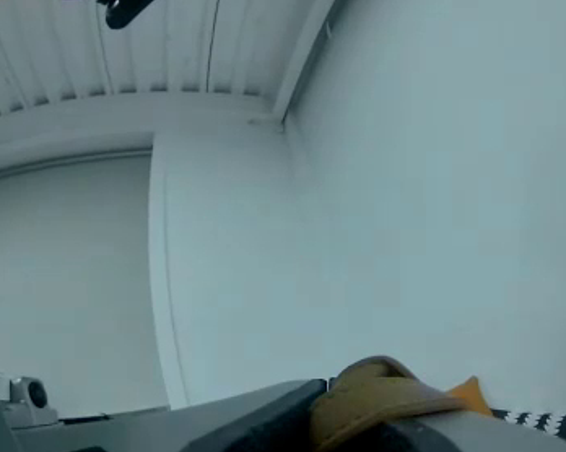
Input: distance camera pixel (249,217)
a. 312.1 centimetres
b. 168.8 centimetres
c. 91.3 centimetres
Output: b.
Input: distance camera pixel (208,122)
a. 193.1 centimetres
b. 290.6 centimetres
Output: a.
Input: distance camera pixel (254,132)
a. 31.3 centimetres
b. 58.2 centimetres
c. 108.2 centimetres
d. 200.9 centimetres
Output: d.
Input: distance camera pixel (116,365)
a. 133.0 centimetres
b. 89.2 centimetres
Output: a.
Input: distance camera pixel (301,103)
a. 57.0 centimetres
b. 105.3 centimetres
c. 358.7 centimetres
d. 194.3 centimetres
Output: d.
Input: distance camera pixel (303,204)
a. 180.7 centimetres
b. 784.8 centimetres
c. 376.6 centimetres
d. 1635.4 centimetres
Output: a.
